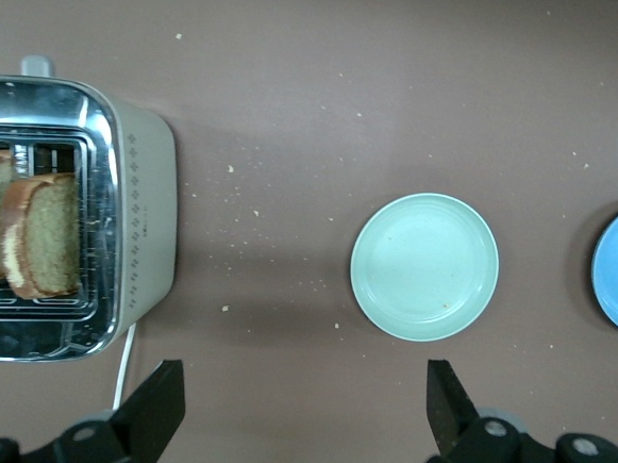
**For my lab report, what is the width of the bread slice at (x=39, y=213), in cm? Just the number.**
6.2

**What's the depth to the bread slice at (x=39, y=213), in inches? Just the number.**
13.0

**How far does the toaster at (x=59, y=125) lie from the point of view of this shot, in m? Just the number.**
0.344

